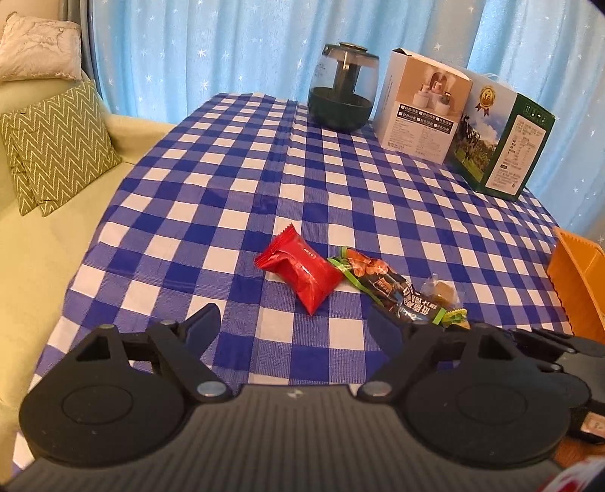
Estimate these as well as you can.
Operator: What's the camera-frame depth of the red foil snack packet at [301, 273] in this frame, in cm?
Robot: 21.5 cm
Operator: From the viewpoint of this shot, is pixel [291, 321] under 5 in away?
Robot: no
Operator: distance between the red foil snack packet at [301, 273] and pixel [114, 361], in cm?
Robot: 16.3 cm
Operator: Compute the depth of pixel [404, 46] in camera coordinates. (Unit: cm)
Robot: 61.3 cm
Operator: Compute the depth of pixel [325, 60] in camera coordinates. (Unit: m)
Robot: 0.433 m
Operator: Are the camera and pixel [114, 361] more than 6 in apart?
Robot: no
